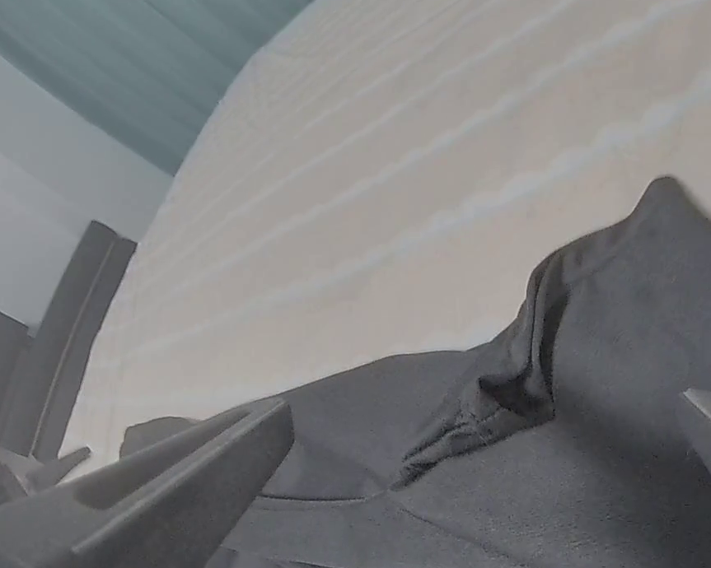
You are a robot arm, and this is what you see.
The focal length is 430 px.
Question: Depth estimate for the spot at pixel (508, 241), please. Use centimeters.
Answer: 20.4 centimetres

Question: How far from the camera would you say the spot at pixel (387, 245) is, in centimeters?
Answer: 28.0 centimetres

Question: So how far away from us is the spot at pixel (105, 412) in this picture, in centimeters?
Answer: 67.2 centimetres

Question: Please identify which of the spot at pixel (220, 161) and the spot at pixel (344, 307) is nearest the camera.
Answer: the spot at pixel (344, 307)

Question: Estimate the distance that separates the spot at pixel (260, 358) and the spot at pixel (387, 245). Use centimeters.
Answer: 14.2 centimetres

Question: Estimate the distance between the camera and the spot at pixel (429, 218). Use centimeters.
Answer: 25.9 centimetres

